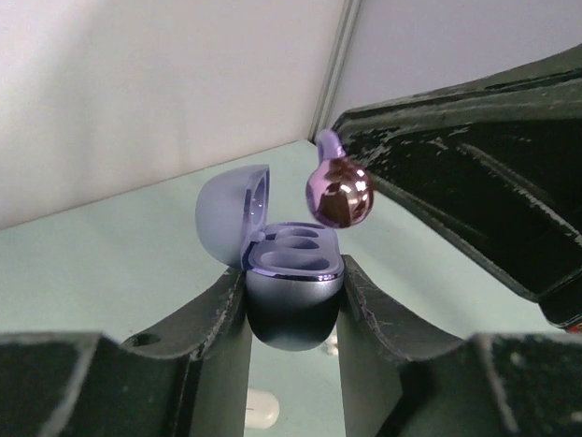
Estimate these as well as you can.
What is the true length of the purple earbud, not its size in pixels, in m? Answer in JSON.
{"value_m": 0.023}

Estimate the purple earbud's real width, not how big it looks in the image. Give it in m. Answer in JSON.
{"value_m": 0.016}

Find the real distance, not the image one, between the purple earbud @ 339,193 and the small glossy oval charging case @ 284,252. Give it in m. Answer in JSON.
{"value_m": 0.023}

